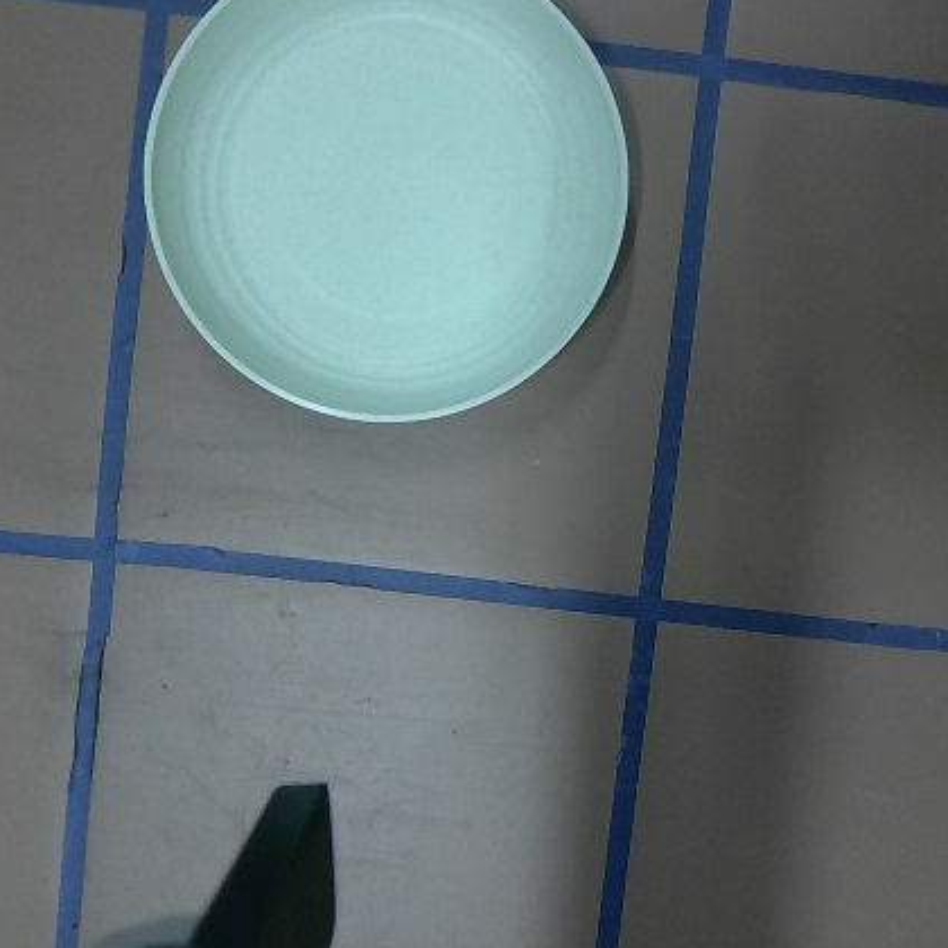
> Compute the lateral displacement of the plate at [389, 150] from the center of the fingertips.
left by 8.8cm
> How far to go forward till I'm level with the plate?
30.9cm
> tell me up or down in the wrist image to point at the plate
up
